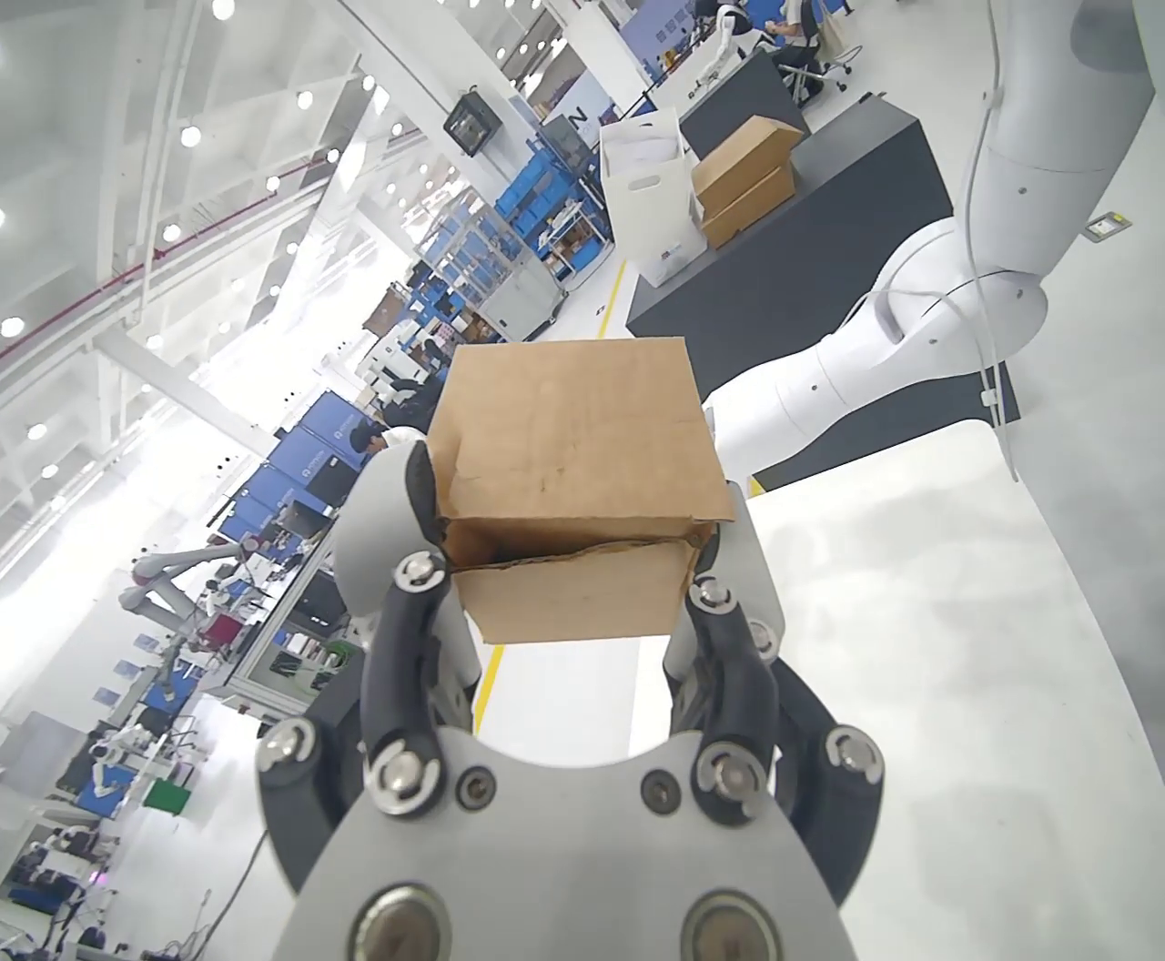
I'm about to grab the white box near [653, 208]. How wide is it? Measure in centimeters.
21.0 cm
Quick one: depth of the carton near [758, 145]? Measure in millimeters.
922 mm
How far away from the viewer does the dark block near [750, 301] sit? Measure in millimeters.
1093 mm
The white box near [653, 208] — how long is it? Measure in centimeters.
42.3 cm
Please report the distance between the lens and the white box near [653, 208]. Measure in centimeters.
106.7 cm
